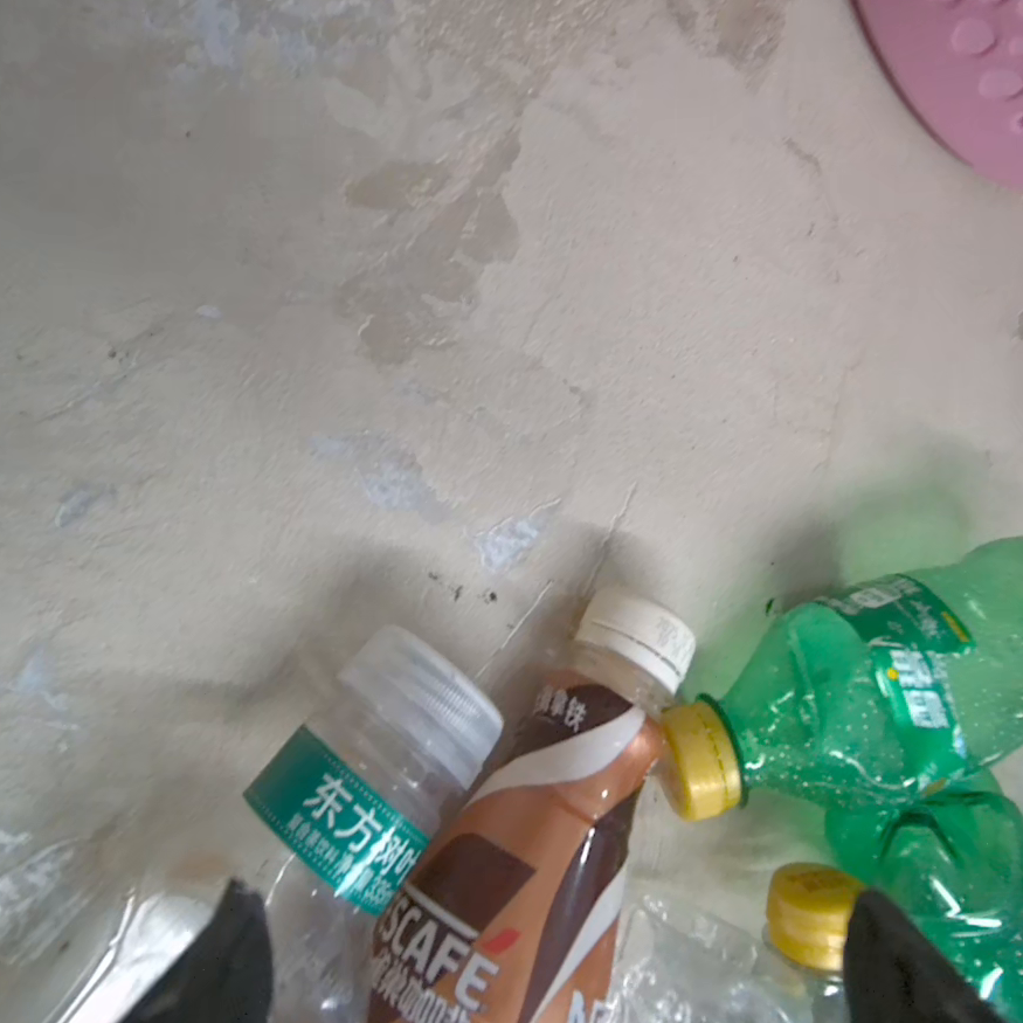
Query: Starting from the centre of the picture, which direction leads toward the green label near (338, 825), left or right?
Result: left
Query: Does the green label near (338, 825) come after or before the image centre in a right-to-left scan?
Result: after
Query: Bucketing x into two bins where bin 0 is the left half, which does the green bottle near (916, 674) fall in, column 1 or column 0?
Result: column 1
